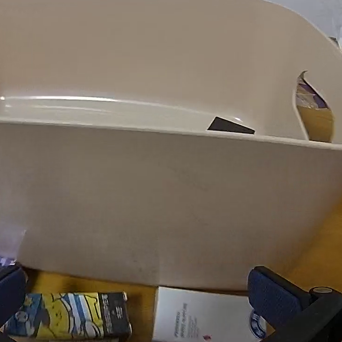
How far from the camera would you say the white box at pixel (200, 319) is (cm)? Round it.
16 cm

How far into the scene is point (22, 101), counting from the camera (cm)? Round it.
31 cm

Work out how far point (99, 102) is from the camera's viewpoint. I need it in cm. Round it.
31 cm

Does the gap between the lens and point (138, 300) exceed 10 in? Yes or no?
No

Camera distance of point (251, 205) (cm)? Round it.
12 cm

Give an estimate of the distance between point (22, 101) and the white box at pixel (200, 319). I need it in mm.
255 mm

